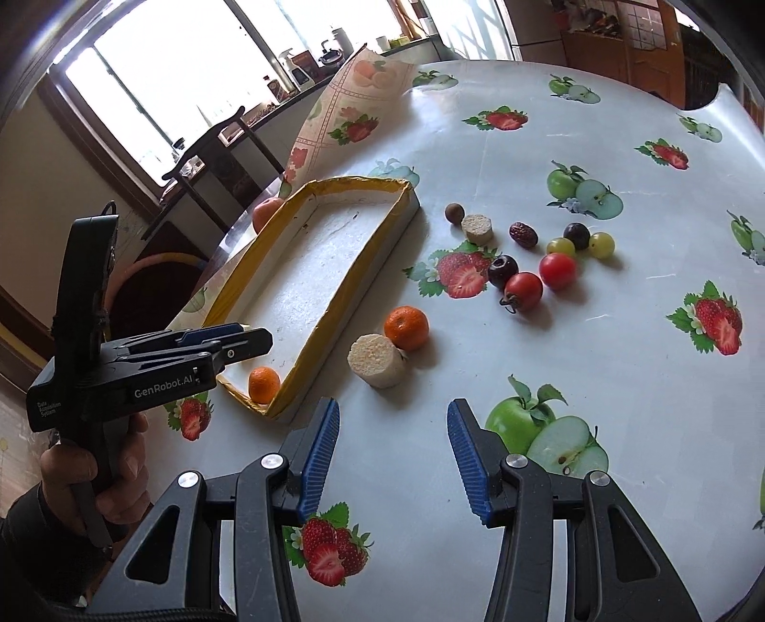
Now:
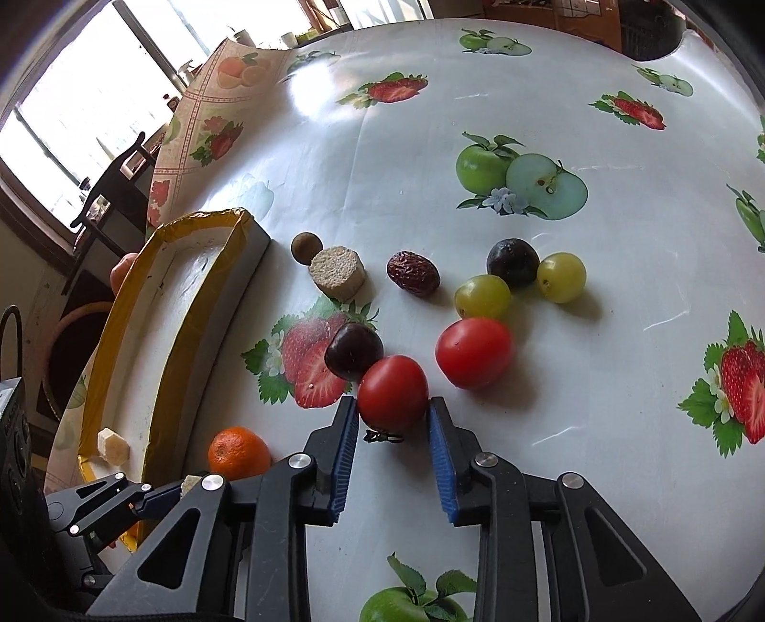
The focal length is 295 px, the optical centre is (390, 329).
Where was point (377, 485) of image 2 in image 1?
[502, 337]
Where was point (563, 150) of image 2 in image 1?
[612, 180]
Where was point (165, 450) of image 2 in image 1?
[333, 323]
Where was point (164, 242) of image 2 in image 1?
[312, 194]
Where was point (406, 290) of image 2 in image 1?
[518, 243]
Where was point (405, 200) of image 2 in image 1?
[516, 196]
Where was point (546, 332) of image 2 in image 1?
[592, 272]
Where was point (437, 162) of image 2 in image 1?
[536, 177]
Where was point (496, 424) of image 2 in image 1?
[565, 308]
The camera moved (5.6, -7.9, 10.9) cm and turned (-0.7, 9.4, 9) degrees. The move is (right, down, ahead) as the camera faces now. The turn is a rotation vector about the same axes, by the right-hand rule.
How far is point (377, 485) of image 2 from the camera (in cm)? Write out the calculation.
Same point in image 1: (502, 337)
Lens distortion: too large to triangulate
Depth by eye: about 12.1 cm
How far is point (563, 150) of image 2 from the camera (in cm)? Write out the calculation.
Same point in image 1: (612, 180)
Lens distortion: too large to triangulate
Depth by eye: about 16.0 cm
